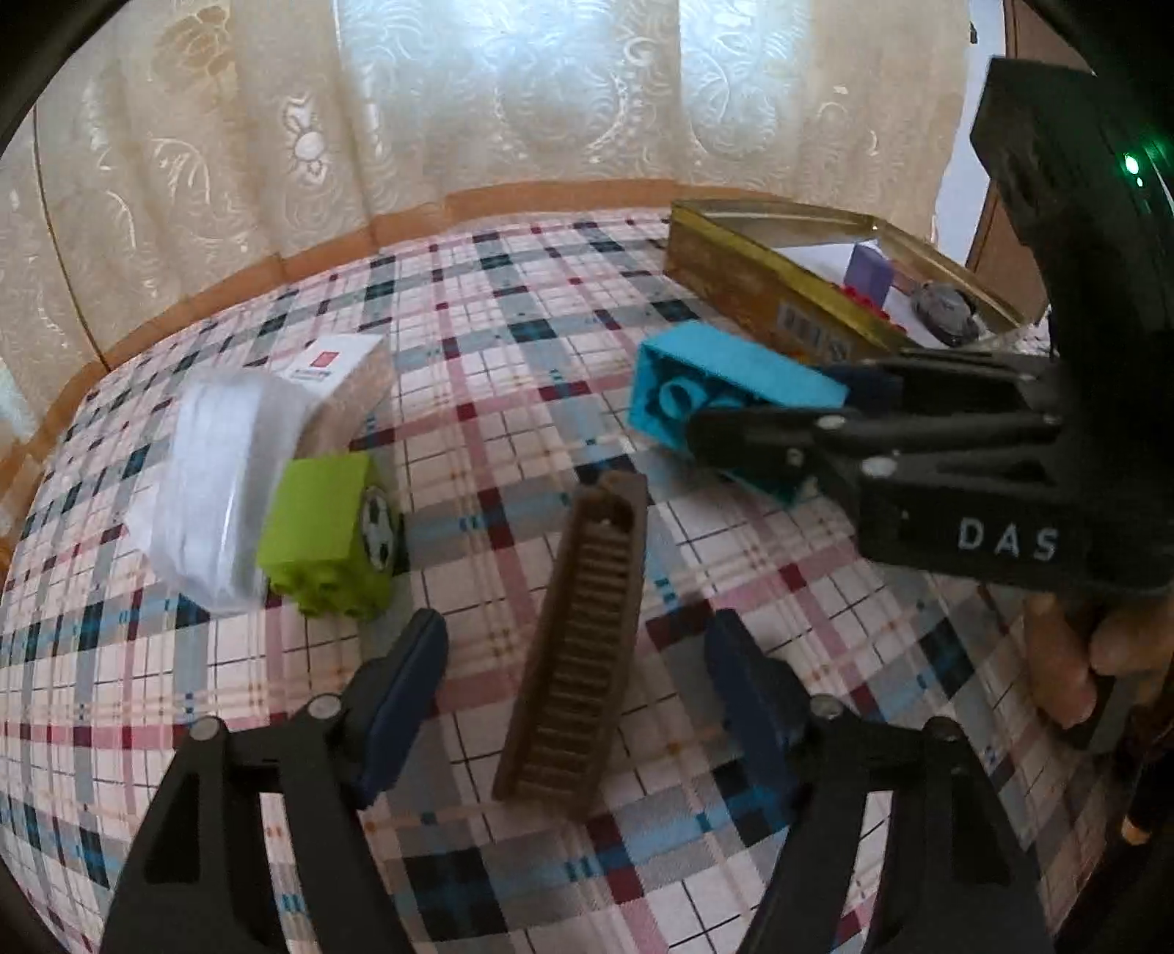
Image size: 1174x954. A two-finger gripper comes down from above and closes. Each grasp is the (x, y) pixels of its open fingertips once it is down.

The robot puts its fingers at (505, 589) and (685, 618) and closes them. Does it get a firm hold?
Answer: Yes

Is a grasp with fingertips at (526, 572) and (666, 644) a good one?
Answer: Yes

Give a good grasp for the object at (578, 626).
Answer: [[506, 613], [674, 647]]

